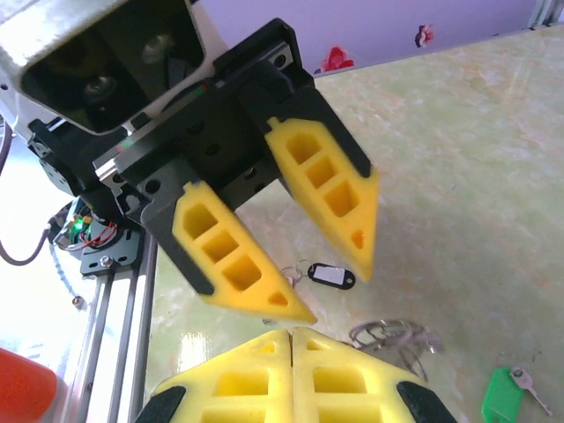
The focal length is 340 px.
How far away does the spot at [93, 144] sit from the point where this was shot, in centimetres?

approximately 34.9 cm

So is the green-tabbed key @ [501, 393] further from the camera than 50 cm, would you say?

nope

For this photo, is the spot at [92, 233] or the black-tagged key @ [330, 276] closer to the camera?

the black-tagged key @ [330, 276]

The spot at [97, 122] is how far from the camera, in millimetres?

approximately 104 mm

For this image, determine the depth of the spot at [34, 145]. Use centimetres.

approximately 33.5 cm

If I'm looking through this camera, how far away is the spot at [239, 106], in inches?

approximately 5.4 in

